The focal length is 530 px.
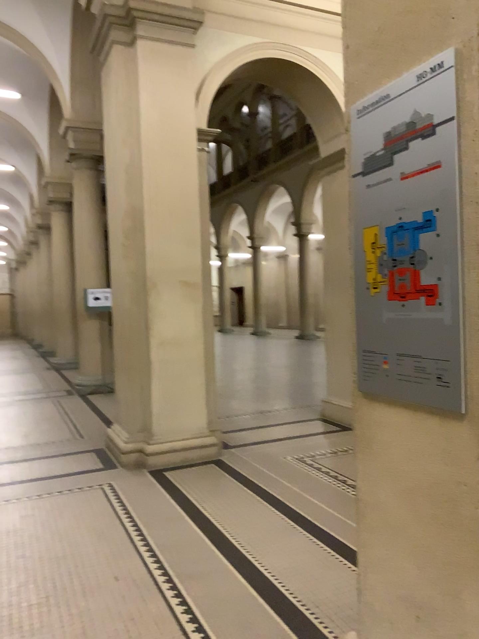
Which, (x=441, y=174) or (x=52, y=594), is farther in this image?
(x=52, y=594)

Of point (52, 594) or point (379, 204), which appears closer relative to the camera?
point (379, 204)

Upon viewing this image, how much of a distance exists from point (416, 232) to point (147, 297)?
3666 millimetres

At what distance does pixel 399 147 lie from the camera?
148cm

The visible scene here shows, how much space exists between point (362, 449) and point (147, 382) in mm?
3443

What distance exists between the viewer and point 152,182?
493cm

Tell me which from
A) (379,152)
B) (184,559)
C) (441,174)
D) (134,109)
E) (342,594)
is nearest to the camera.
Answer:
(441,174)

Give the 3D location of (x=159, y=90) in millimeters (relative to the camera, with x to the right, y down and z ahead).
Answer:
(-729, -2059, 4922)

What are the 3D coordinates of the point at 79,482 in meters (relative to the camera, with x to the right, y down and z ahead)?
(-1.33, 1.42, 4.47)

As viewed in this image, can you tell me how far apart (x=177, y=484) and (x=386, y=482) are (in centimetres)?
303

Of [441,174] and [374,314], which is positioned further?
[374,314]

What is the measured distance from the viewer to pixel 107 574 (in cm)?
292

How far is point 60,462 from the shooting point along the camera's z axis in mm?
4867

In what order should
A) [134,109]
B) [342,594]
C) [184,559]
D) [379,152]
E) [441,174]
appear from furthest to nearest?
[134,109] → [184,559] → [342,594] → [379,152] → [441,174]

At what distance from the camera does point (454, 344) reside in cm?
134

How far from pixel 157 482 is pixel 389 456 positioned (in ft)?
10.5

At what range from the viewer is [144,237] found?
4871 mm

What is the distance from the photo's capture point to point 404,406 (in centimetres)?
152

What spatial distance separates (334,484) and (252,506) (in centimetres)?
79

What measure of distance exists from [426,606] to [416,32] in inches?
61.6

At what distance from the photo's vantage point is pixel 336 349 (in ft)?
5.83

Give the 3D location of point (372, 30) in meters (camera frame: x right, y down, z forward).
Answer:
(0.40, -0.85, 1.61)

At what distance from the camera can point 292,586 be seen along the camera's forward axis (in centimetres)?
271
